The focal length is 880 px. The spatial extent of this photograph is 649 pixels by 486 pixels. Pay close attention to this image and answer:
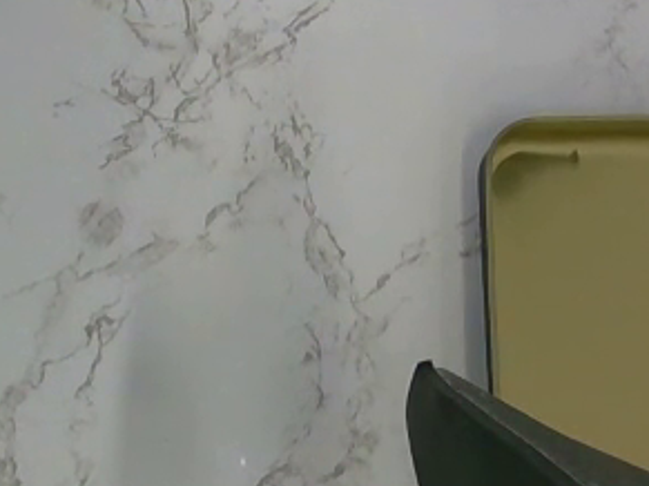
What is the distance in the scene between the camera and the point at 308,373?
10.02 inches

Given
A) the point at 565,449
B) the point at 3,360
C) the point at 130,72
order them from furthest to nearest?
the point at 130,72, the point at 3,360, the point at 565,449

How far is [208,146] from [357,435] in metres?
0.095

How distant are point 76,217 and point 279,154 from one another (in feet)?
0.207

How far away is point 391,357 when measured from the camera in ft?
0.853

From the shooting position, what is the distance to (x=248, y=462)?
0.247m

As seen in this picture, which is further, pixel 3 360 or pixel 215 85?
pixel 215 85

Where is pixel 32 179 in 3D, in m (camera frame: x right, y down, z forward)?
(-0.085, -0.019, 0.247)

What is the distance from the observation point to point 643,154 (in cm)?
28.2

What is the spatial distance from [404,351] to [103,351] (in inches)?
3.45

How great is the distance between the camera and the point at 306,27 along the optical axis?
271 millimetres

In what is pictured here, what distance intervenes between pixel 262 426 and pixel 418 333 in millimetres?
53

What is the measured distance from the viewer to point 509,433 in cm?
11.5

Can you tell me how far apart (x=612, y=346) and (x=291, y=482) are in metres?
0.102

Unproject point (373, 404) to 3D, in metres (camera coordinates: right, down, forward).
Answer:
(0.014, 0.047, 0.257)

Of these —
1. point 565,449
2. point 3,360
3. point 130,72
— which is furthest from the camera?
point 130,72

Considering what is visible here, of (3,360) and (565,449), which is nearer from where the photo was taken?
(565,449)

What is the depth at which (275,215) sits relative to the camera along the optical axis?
26.0 centimetres

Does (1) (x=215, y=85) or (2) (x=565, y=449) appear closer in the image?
(2) (x=565, y=449)

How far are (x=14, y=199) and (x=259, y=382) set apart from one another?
0.293 ft

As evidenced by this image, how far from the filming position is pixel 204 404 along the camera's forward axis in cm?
24.7

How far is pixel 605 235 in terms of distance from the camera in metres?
0.275

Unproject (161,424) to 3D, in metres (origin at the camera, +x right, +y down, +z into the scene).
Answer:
(-0.046, 0.052, 0.244)
